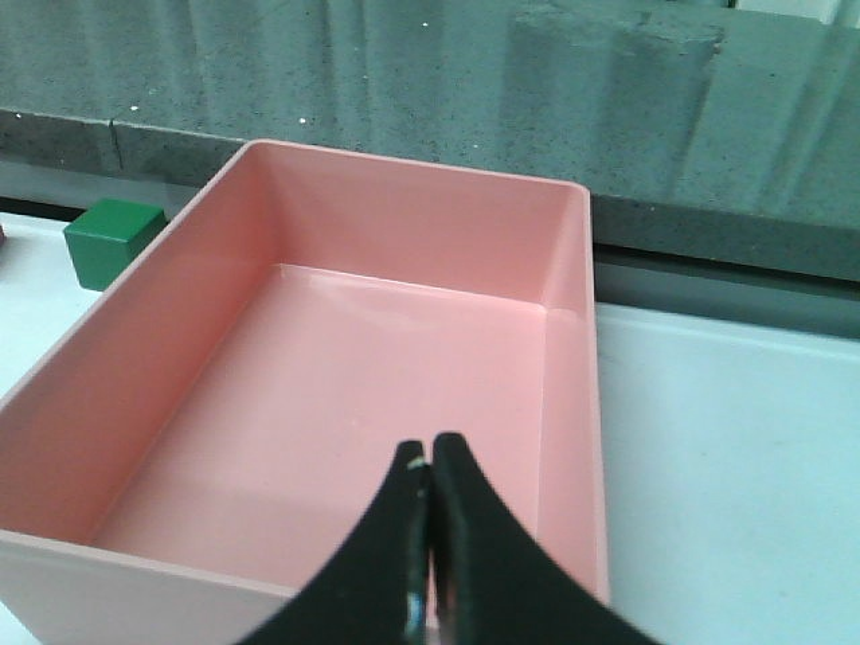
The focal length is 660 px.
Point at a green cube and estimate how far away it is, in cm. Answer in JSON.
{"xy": [109, 235], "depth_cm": 45.8}
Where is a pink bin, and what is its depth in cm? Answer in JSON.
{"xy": [339, 305], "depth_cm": 48.3}
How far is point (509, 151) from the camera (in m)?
0.508
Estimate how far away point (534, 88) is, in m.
0.631
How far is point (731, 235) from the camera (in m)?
0.460
